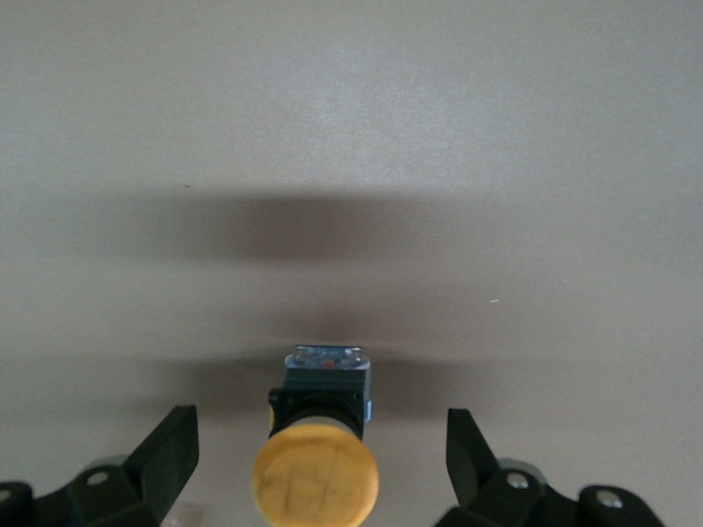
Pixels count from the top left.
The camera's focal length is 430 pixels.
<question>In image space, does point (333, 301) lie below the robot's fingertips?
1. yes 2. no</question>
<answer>2. no</answer>
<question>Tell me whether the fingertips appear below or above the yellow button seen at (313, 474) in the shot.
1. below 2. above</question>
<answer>2. above</answer>
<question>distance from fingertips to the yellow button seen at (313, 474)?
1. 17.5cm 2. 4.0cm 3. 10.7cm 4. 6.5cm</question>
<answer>2. 4.0cm</answer>
